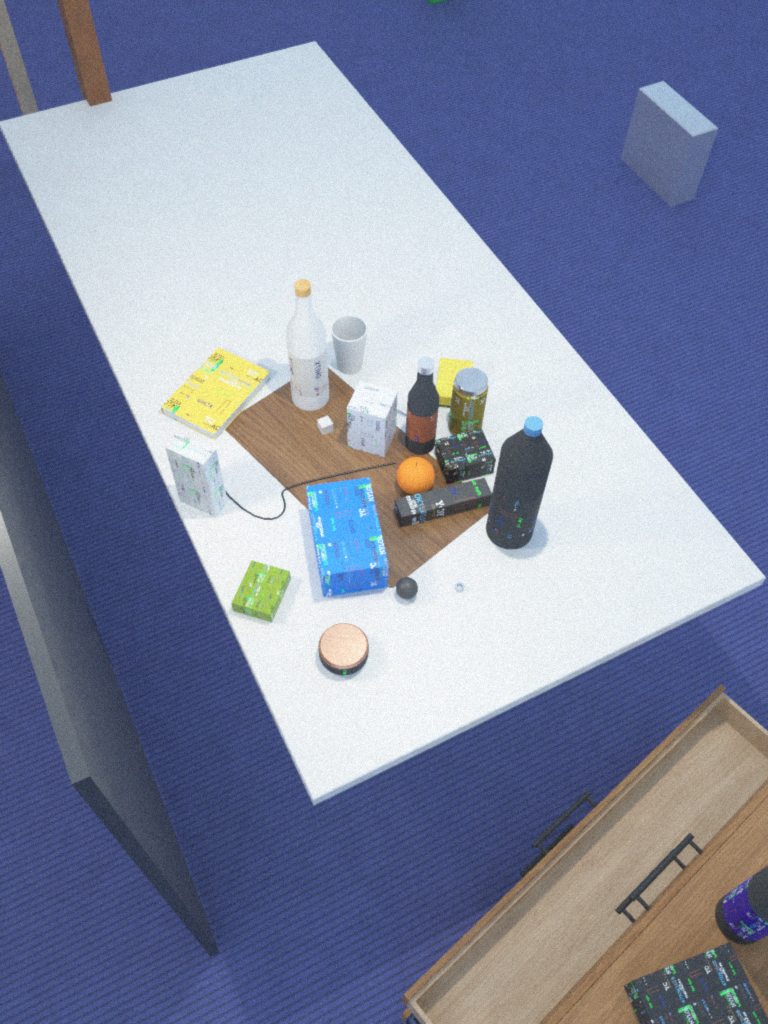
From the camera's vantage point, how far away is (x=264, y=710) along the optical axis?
7.214ft

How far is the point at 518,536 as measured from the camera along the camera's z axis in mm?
1692

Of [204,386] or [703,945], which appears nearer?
[703,945]

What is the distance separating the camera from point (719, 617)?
235.7 centimetres

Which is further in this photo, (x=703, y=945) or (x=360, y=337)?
(x=360, y=337)

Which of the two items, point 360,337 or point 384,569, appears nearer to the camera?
point 384,569

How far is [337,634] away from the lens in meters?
1.586

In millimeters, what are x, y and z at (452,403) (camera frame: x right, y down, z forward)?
(132, -209, 1808)

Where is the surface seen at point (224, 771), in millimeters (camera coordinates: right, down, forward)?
(-359, 584, 2116)

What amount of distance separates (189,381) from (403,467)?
19.59 inches

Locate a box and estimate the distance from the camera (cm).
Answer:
(197, 474), 165.8 cm

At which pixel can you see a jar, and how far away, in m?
(468, 401), 1.769 m

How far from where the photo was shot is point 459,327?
6.712ft

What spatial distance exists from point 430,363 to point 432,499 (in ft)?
0.826

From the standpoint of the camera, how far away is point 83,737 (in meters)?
1.091

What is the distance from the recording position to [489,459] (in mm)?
1785

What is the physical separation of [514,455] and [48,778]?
1.313 meters

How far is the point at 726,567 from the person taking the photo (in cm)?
171.4

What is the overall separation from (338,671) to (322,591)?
0.156m
